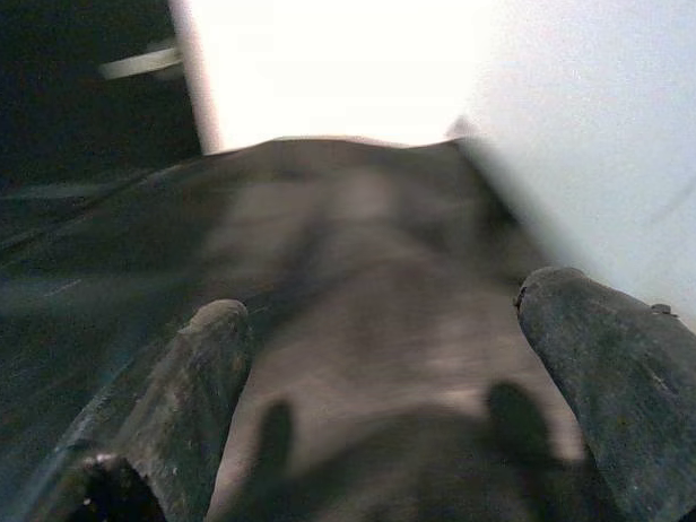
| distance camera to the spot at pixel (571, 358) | 3.4 inches |
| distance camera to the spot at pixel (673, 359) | 2.5 inches |
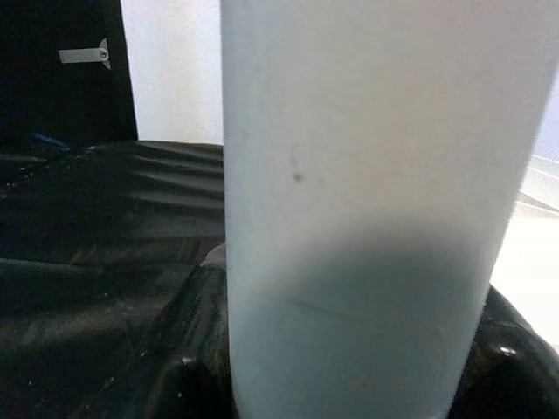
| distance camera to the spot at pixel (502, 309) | 2.6 inches |
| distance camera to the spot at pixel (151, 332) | 2.4 inches |
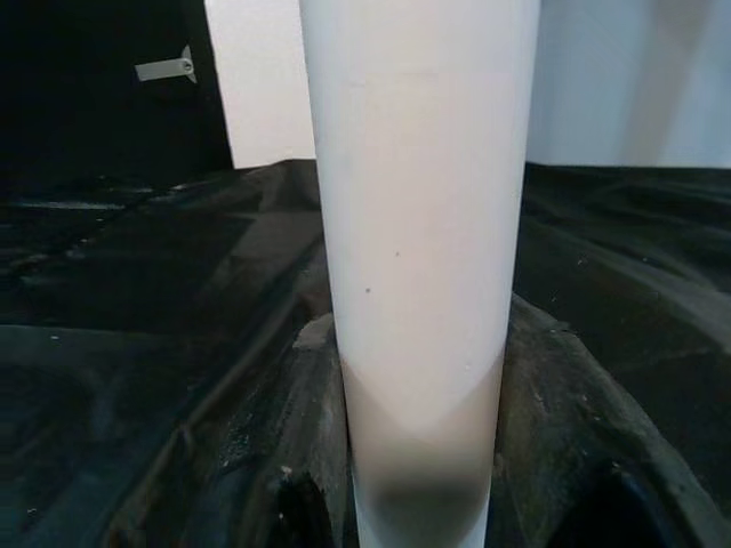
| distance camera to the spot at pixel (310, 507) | 2.4 inches |
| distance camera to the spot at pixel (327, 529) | 2.5 inches |
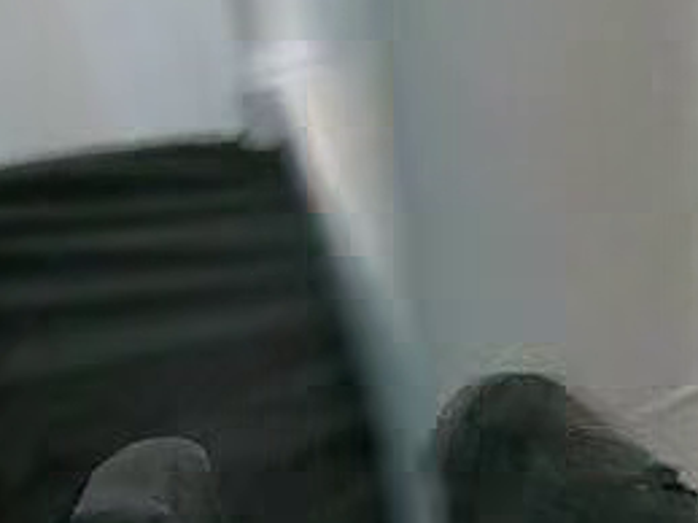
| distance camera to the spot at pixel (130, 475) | 3.4 inches |
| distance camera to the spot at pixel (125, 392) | 13.9 inches |
